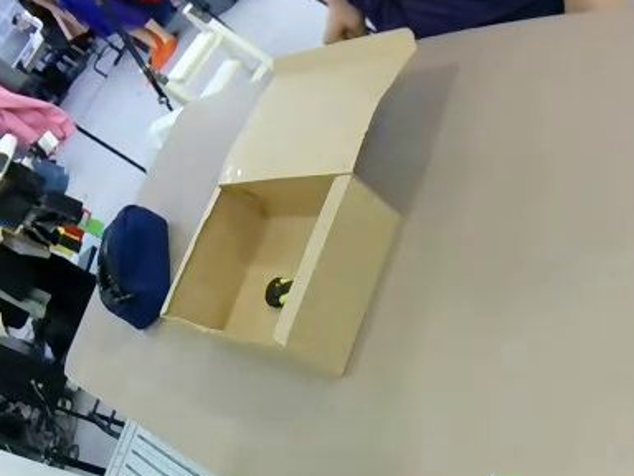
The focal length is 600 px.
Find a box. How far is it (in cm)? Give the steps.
Pixel: (291, 214)
Opposite edges: (251, 344), (368, 39)
Span in pixels = sqrt((368 - 251)**2 + (344 - 39)**2) = 327 px
Real span ~ 38.9 cm
Distance = focal length * real span / span in pixels = 600 * 38.9 / 327 = 71.4 cm
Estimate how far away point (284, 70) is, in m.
0.748
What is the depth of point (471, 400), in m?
0.483
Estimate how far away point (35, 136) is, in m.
1.959
